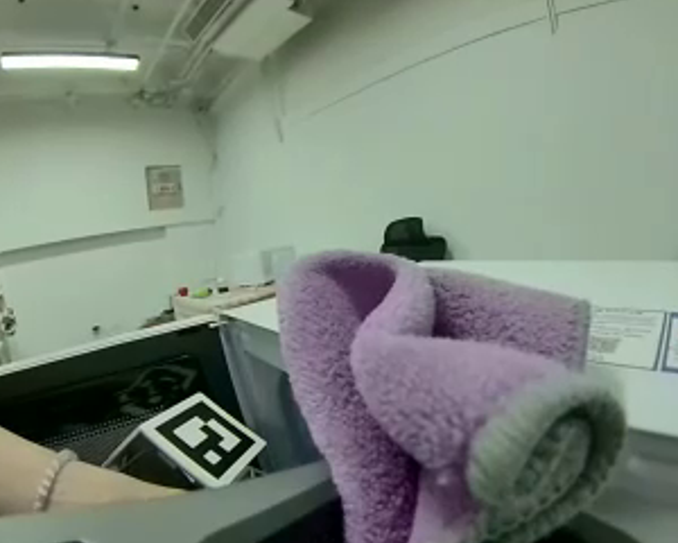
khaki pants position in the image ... Not in the image
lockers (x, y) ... Lockers not visible
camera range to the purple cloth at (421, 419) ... 0.06 m
